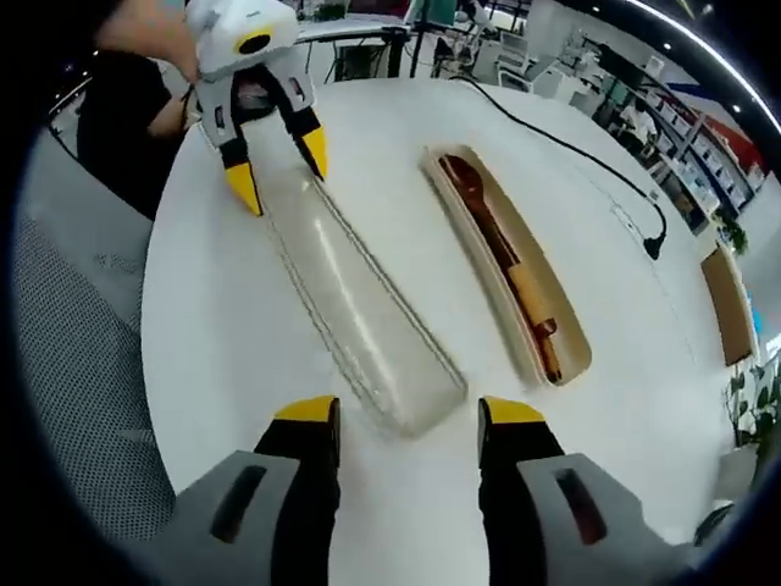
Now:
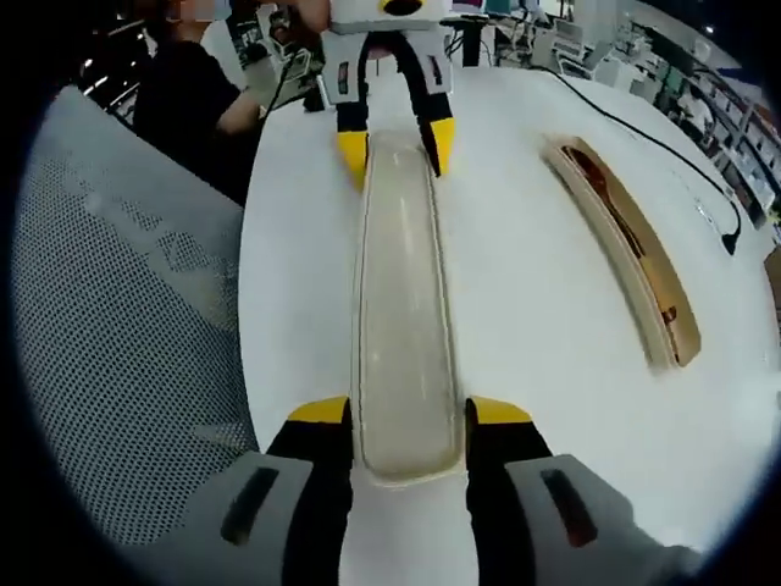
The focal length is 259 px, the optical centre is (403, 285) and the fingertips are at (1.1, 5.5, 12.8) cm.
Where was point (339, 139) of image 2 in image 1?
[227, 175]
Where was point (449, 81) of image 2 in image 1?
[312, 96]
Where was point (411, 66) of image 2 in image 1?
[276, 90]
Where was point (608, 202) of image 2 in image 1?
[482, 209]
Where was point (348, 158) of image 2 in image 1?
[237, 189]
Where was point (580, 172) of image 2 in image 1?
[450, 181]
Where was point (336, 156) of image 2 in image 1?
[227, 189]
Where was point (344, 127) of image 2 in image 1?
[230, 164]
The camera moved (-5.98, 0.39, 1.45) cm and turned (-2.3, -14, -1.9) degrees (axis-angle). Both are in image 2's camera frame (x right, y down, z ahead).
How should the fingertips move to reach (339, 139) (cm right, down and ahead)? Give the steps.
Same point in image 1: (227, 175)
Lens distortion: too large to triangulate
Estimated depth ≈ 15.2 cm
Right of the camera ≈ -4.3 cm
Down from the camera ≈ -9.9 cm
From the fingertips = (right, down, depth) - fingertips = (-4.3, -9.9, 15.2) - (1.1, 5.5, 12.8) = (-5.4, -15.4, 2.4) cm
Between the fingers? no
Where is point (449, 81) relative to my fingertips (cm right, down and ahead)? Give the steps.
Same point in image 1: (312, 96)
Lens distortion: too large to triangulate
Estimated depth ≈ 14.6 cm
Right of the camera ≈ 3.5 cm
Down from the camera ≈ -15.3 cm
From the fingertips = (right, down, depth) - fingertips = (3.5, -15.3, 14.6) - (1.1, 5.5, 12.8) = (2.4, -20.8, 1.8) cm
Between the fingers? no
